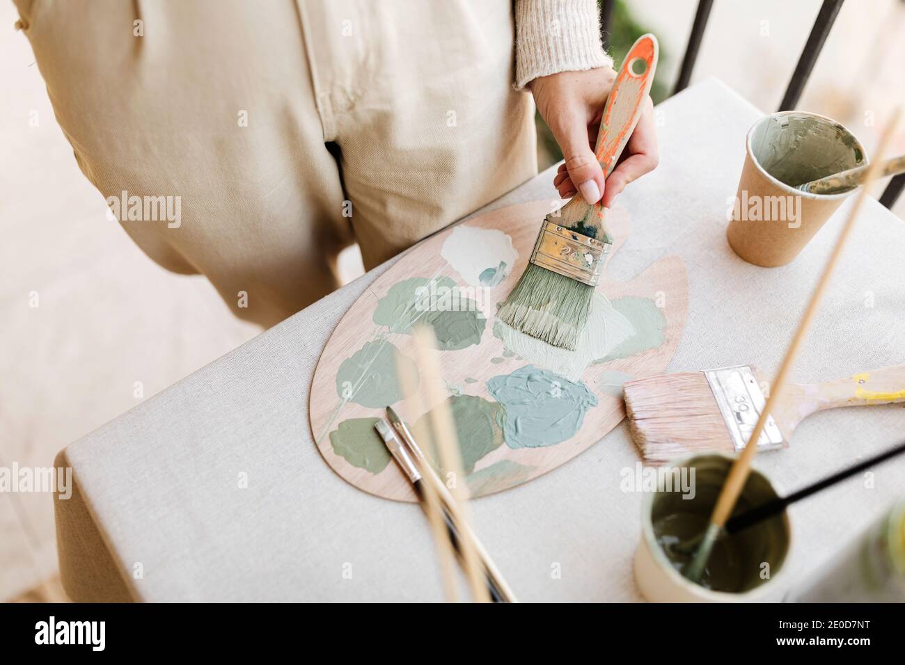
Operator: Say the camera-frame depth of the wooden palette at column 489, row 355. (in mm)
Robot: Approx. 619 millimetres
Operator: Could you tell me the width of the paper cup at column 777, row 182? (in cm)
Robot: Approx. 7 centimetres
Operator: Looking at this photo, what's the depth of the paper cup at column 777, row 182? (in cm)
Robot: Approx. 61 centimetres
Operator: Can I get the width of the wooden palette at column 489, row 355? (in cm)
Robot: Approx. 16 centimetres
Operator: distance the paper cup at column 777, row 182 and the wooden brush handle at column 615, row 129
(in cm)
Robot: Approx. 11 centimetres
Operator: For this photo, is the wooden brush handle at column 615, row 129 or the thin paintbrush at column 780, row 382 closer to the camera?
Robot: The thin paintbrush
